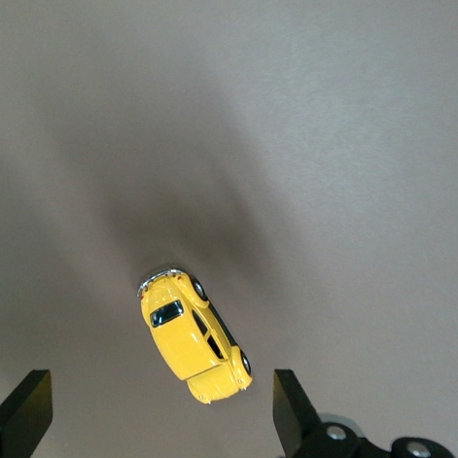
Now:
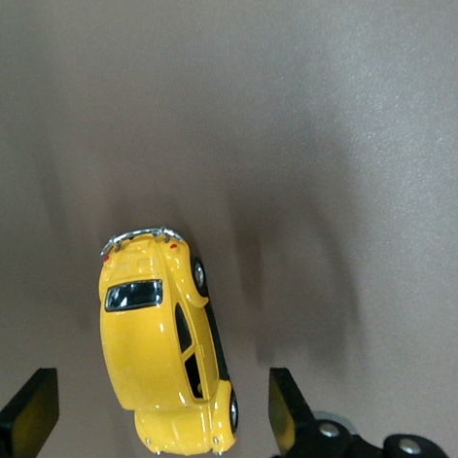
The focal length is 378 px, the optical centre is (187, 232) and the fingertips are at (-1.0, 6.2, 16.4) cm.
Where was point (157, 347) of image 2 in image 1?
[189, 338]
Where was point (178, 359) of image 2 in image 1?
[203, 341]
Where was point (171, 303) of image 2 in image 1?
[189, 311]
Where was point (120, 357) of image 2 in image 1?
[169, 351]
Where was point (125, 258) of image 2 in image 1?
[153, 293]
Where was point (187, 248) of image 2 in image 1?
[187, 276]
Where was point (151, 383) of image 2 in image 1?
[192, 360]
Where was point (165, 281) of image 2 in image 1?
[181, 299]
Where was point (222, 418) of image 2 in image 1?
[239, 367]
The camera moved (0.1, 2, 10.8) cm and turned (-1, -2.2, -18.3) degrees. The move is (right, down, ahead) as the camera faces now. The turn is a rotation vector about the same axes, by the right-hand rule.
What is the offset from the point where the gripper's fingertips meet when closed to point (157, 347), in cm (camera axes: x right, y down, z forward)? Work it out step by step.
Same point in image 1: (189, 338)
Lens distortion: small, but the shift is too small to rely on once the turn is undone
Depth by eye ≈ 15.0 cm
Right of the camera = (x - centre x) · depth / focal length = (157 - 187) · 15.0 / 378 = -1.2 cm
Down from the camera = (y - centre y) · depth / focal length = (347 - 232) · 15.0 / 378 = 4.6 cm
From the fingertips = (right, down, depth) - fingertips = (-1.2, 4.6, 15.0) - (-1.0, 6.2, 16.4) = (-0.2, -1.6, -1.4) cm
Between the fingers? maybe
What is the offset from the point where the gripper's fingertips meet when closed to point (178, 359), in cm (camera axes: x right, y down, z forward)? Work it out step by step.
Same point in image 1: (203, 341)
Lens distortion: small
Corrected for the turn = (203, 341) rotated by (1, 2.2, 18.3) degrees = (183, 336)
Shift in y = 336 - 359 = -23 px
Pixels from centre = 336 - 232 = 104 px
Depth = (focal length · move down - pixels from centre · move ahead) / shift = (378 · 2 - 104 · 10.8) / (-23) = (756 - 1123.2) / (-23) = -367.2 / (-23) = 16.0 cm
Right of the camera = (x - centre x) · depth / focal length = (178 - 187) · 16.0 / 378 = -0.4 cm
Down from the camera = (y - centre y) · depth / focal length = (359 - 232) · 16.0 / 378 = 5.4 cm
From the fingertips = (right, down, depth) - fingertips = (-0.4, 5.4, 16.0) - (-1.0, 6.2, 16.4) = (0.6, -0.8, -0.4) cm
Between the fingers? yes
